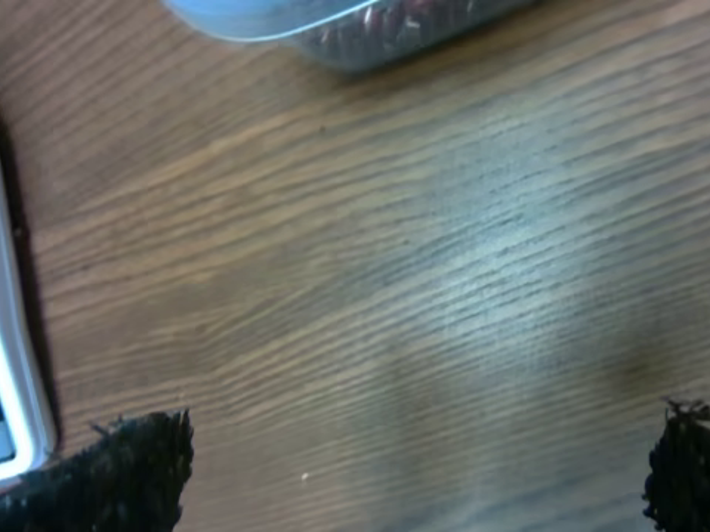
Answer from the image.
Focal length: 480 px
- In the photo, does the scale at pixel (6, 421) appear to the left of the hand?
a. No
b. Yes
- b. Yes
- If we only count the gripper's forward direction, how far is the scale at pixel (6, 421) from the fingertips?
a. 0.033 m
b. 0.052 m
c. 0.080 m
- c. 0.080 m
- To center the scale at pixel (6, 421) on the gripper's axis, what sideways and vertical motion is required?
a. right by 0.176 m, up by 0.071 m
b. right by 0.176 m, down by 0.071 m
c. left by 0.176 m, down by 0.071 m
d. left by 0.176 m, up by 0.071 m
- c. left by 0.176 m, down by 0.071 m
